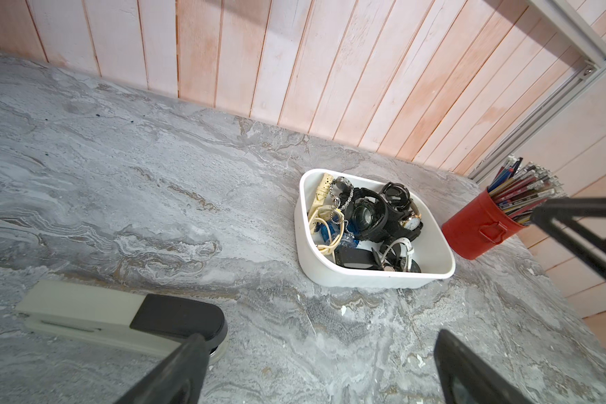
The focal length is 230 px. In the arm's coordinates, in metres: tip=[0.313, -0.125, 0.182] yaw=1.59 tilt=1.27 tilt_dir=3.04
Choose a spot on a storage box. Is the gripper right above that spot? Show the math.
Storage box: pixel (432, 252)
Going straight down, the gripper lands at: (249, 402)
Error right in the picture ≈ 0.245 m
Error up in the picture ≈ 0.184 m
Picture right, in the arm's axes = (cos(yaw), sin(yaw)) = (cos(1.59), sin(1.59)) = (-0.019, 1.000)
Picture up, in the arm's axes = (-sin(yaw), cos(yaw)) = (-1.000, -0.019)
Move = error right · picture right + error up · picture up = 0.245 · (-0.019, 1.000) + 0.184 · (-1.000, -0.019) = (-0.189, 0.242) m
New position = tip + move = (0.313, -0.125) + (-0.189, 0.242) = (0.124, 0.117) m
Distance to move = √((-0.189)² + 0.242²) = 0.307 m
Lined up (within 0.02 m)? 0.307 ≥ 0.02, so no
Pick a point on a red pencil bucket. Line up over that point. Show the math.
Red pencil bucket: pixel (478, 228)
Going straight down, the gripper lands at: (249, 402)
Error right in the picture ≈ 0.354 m
Error up in the picture ≈ 0.247 m
Picture right, in the arm's axes = (cos(yaw), sin(yaw)) = (cos(1.59), sin(1.59)) = (-0.019, 1.000)
Picture up, in the arm's axes = (-sin(yaw), cos(yaw)) = (-1.000, -0.019)
Move = error right · picture right + error up · picture up = 0.354 · (-0.019, 1.000) + 0.247 · (-1.000, -0.019) = (-0.254, 0.349) m
New position = tip + move = (0.313, -0.125) + (-0.254, 0.349) = (0.059, 0.224) m
Distance to move = √((-0.254)² + 0.349²) = 0.432 m
Lined up already (within 0.02 m)? 0.432 ≥ 0.02, so no
